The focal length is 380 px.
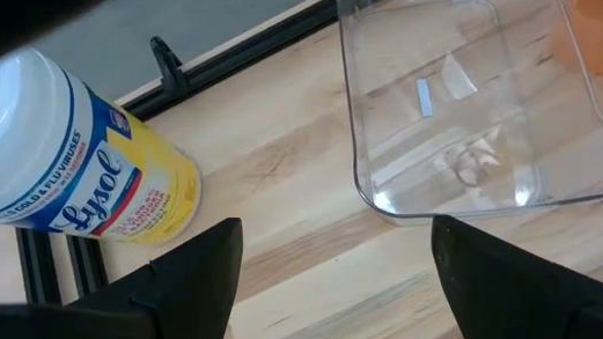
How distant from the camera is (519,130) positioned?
34.4cm

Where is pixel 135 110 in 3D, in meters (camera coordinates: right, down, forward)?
(-0.183, -0.065, 0.416)

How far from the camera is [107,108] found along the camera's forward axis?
258mm

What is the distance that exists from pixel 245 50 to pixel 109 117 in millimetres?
194

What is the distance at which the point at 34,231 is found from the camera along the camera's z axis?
0.393 meters

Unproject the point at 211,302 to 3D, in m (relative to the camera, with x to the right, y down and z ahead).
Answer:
(-0.020, 0.029, 0.082)

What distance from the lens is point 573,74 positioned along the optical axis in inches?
13.77

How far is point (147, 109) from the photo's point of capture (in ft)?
1.362

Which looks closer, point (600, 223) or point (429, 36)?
point (600, 223)

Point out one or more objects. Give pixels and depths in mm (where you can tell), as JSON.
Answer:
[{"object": "clear plastic bin", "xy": [477, 110]}, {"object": "Lysol wipes canister", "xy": [61, 178], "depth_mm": 222}]

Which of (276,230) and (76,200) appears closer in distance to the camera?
(76,200)

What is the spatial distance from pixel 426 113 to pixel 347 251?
0.155 m

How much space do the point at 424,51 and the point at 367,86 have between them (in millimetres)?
70

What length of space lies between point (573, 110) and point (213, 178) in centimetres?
35.1

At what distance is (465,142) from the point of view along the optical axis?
35.0 centimetres

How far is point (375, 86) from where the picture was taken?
385 millimetres

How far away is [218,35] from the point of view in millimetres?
418
